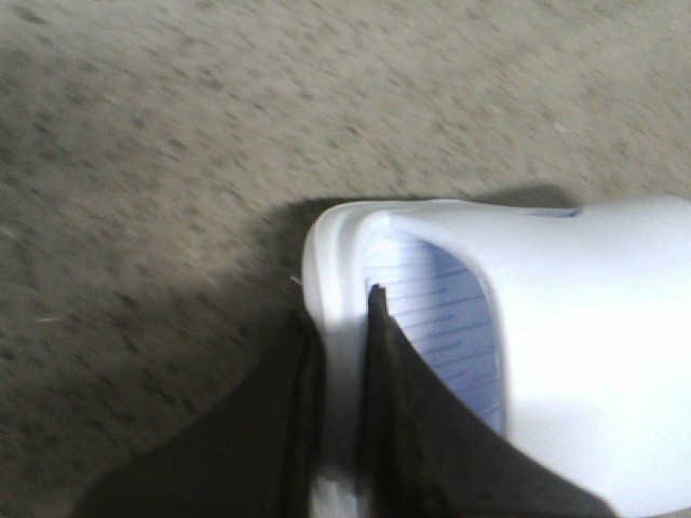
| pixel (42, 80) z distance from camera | 11.4 centimeters |
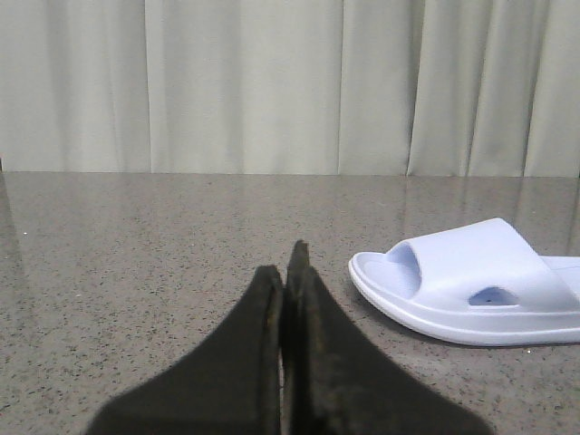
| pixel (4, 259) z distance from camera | 42.0 centimeters |
